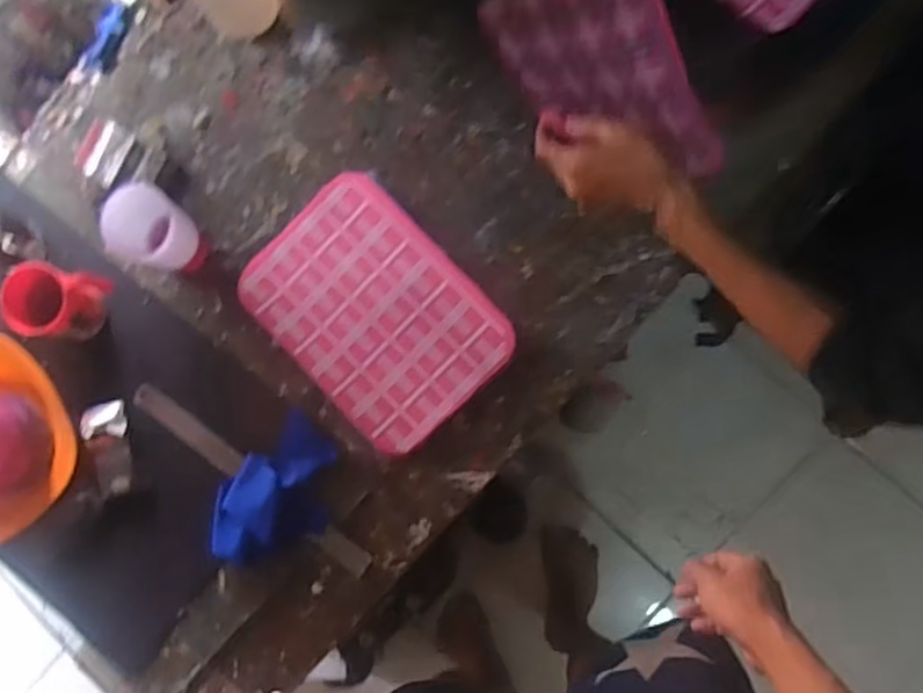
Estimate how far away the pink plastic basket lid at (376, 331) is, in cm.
78.3
